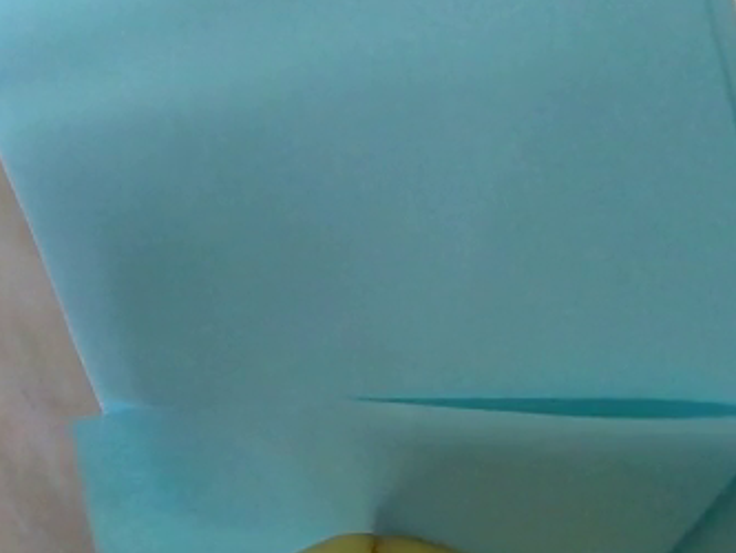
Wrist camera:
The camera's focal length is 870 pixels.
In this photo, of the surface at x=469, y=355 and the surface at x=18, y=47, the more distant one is the surface at x=18, y=47.
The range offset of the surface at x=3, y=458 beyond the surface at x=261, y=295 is 8 cm.
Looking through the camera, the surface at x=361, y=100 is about 7 cm away.
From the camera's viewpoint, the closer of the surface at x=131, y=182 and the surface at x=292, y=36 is the surface at x=292, y=36.
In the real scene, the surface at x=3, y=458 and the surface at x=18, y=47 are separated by 10 cm, point to point.
